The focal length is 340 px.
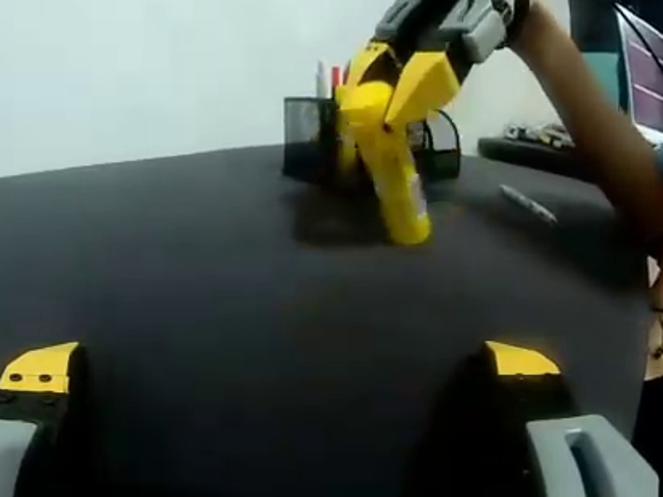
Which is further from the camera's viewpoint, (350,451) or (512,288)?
(512,288)

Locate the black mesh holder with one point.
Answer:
[314, 135]

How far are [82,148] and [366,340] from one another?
585mm

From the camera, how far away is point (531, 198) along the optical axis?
36.9 centimetres

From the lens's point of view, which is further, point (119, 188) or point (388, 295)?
point (119, 188)

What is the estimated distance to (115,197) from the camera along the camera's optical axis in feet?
1.00

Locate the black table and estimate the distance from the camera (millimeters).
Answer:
(160, 262), 182 millimeters

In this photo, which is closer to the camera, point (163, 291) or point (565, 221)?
point (163, 291)

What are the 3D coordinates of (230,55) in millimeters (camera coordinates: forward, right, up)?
(574, -191, 381)

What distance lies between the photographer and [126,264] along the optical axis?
17.4 centimetres

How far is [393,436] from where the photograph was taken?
0.09 m

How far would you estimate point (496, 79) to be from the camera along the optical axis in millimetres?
1243

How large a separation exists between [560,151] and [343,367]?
52.93 inches

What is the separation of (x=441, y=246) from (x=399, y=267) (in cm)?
4.9

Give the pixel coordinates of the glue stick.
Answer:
(399, 174)

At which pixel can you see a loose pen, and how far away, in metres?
(527, 205), 0.331 metres

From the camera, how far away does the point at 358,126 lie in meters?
0.17

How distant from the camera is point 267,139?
0.70 m

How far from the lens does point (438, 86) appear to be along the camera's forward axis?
154mm

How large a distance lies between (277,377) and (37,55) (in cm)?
62.3

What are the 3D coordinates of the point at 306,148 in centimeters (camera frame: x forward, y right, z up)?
(39.5, -2.9, 11.9)
